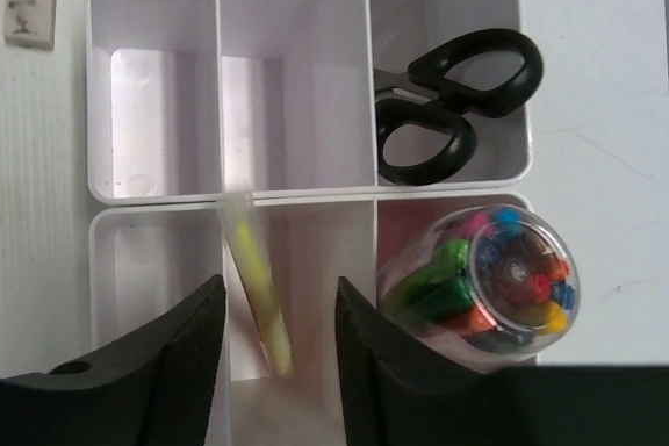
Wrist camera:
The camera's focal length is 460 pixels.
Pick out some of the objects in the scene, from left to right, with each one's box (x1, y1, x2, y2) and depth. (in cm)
1. yellow highlighter: [220, 193, 293, 376], 16.5 cm
2. black scissors: [374, 29, 544, 186], 16.9 cm
3. clear jar of markers: [379, 206, 580, 372], 12.2 cm

